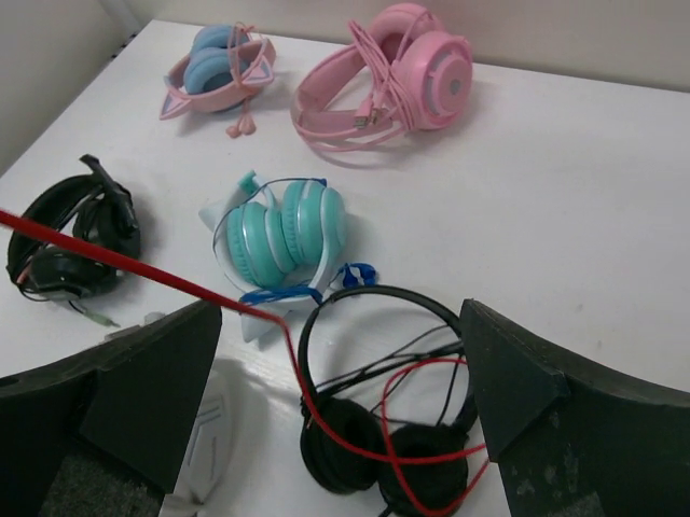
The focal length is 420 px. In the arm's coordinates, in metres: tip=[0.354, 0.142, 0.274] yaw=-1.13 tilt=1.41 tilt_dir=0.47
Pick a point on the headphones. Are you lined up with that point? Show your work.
Headphones: at (421, 64)
Spot straight below the gripper: (405, 422)
Gap right in the image: about 0.044 m
Gap up in the image: about 0.340 m
Image right, in the arm's axes = (cos(yaw), sin(yaw)) = (cos(-1.13), sin(-1.13)) = (0.427, -0.904)
Image up, in the arm's axes = (-sin(yaw), cos(yaw)) = (0.904, 0.427)
Move = gap right * image right + gap up * image up = 0.044 * (0.427, -0.904) + 0.340 * (0.904, 0.427) = (0.326, 0.105) m
New position = tip + move = (0.354, 0.142) + (0.326, 0.105) = (0.680, 0.247) m
Length of the move = sqrt(0.326^2 + 0.105^2) = 0.342 m
Lined up (within 0.02 m)? 0.342 >= 0.02, so no
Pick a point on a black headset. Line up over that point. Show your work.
Black headset: at (54, 274)
Spot straight below the gripper: (405, 422)
Gap right in the image: about -0.355 m
Gap up in the image: about 0.149 m
Image right, in the arm's axes = (cos(yaw), sin(yaw)) = (cos(-1.13), sin(-1.13)) = (0.427, -0.904)
Image up, in the arm's axes = (-sin(yaw), cos(yaw)) = (0.904, 0.427)
Move = gap right * image right + gap up * image up = -0.355 * (0.427, -0.904) + 0.149 * (0.904, 0.427) = (-0.017, 0.385) m
New position = tip + move = (0.354, 0.142) + (-0.017, 0.385) = (0.337, 0.527) m
Length of the move = sqrt((-0.017)^2 + 0.385^2) = 0.385 m
Lined up before the move (within 0.02 m)? 0.385 >= 0.02, so no
